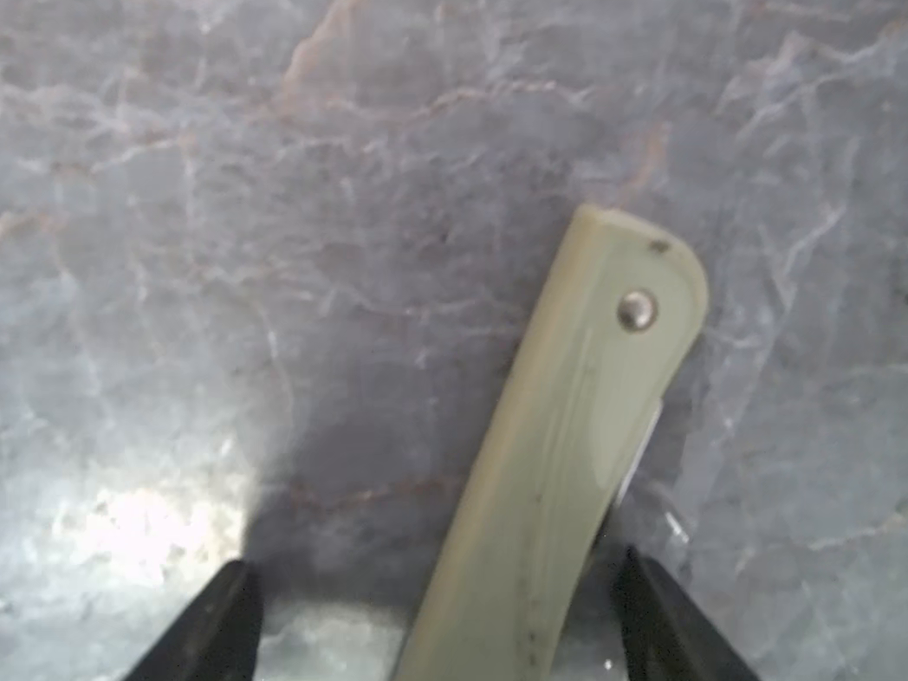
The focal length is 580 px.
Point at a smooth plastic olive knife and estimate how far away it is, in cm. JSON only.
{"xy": [623, 299], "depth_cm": 8.0}
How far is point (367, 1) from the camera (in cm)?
8.1
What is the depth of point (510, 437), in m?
0.08
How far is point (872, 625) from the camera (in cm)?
9.5
